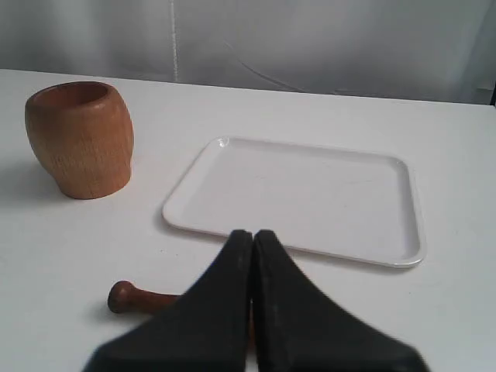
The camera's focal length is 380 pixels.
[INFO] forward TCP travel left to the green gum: Not in frame
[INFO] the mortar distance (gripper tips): 32.3 cm
